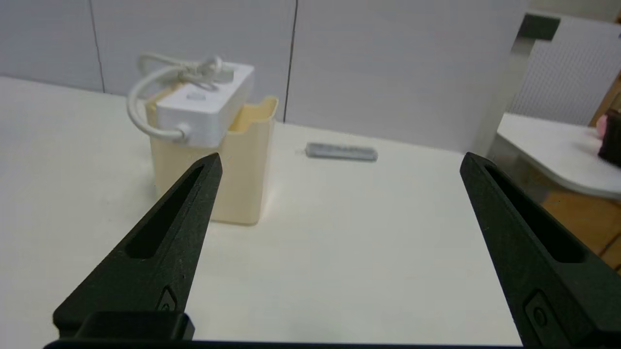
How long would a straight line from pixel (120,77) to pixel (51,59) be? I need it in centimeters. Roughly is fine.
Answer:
15 cm
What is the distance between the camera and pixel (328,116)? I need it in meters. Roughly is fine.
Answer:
About 0.67 m from the camera.
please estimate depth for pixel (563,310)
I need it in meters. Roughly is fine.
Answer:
It's 0.07 m away.
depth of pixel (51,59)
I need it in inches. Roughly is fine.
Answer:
That's 26 in.
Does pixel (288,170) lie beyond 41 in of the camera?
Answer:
No
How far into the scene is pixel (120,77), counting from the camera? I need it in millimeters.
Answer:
The camera is 673 mm from pixel (120,77).
